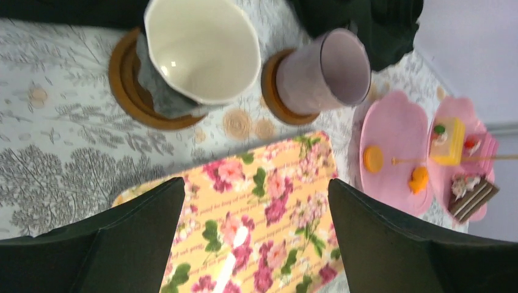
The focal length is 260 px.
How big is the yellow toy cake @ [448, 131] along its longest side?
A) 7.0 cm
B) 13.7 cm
A) 7.0 cm
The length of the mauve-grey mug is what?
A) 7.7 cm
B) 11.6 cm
B) 11.6 cm
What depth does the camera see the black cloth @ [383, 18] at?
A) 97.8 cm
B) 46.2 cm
B) 46.2 cm
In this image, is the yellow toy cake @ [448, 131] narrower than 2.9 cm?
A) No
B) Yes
A) No
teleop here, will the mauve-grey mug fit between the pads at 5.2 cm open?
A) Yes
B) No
B) No
